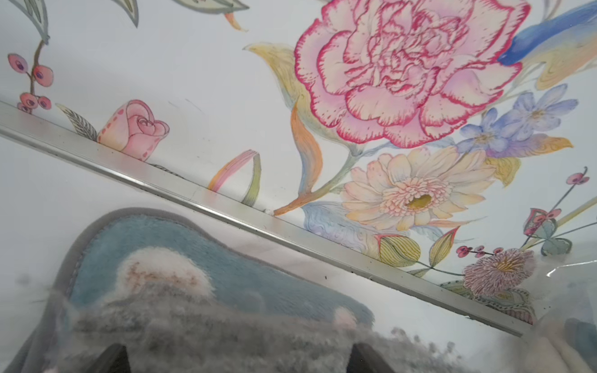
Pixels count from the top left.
Input: Check whether the spot at [278, 192] lies at a greater depth than the spot at [126, 114].
Output: Yep.
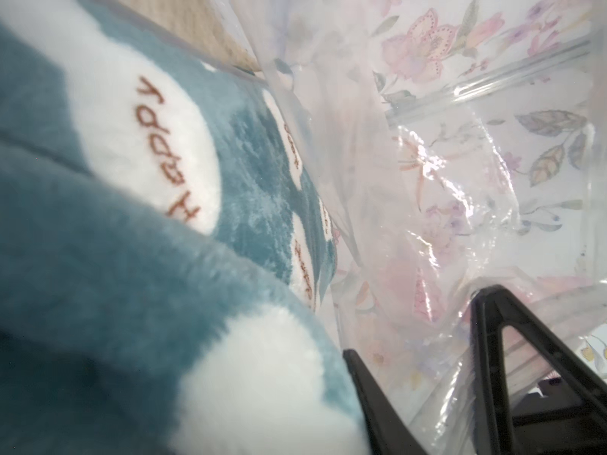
Input: Check whether the spot at [415, 35] lies at a greater depth than the spot at [38, 98].
Output: Yep.
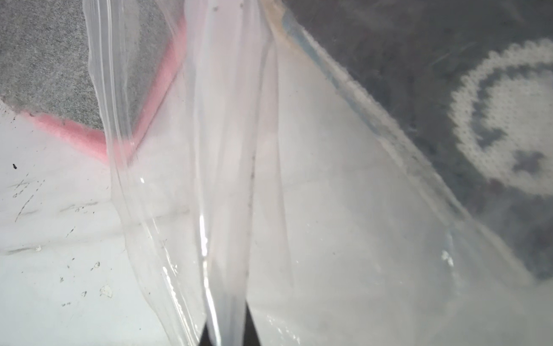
Input: Check whether the spot at [360, 172] lies at a greater depth than the spot at [437, 313].
Output: Yep.
